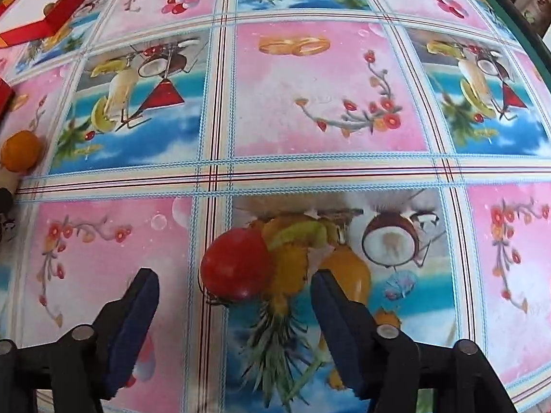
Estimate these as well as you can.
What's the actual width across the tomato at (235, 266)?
0.033m

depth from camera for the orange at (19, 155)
0.182m

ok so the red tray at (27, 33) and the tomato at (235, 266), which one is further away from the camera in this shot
the red tray

